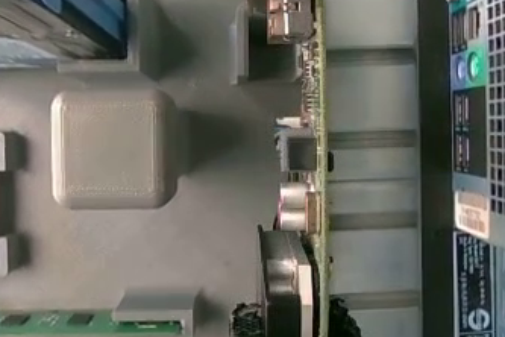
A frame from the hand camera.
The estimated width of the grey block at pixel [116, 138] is 3.2cm.
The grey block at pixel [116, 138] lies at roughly 14.3cm from the camera.
